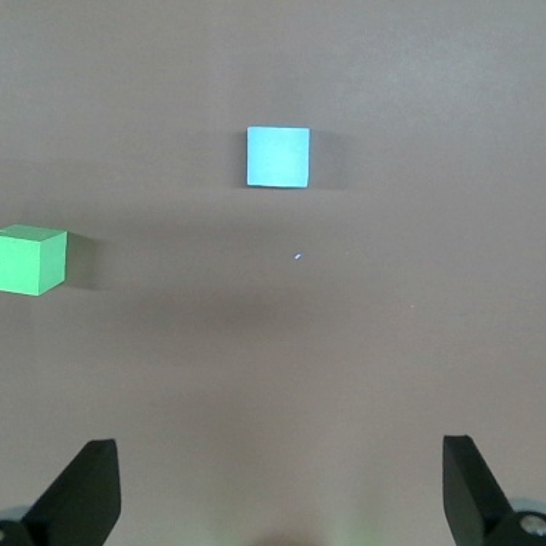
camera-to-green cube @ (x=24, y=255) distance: 572 millimeters
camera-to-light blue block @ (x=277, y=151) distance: 550 millimeters
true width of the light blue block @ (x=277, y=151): 60 millimeters
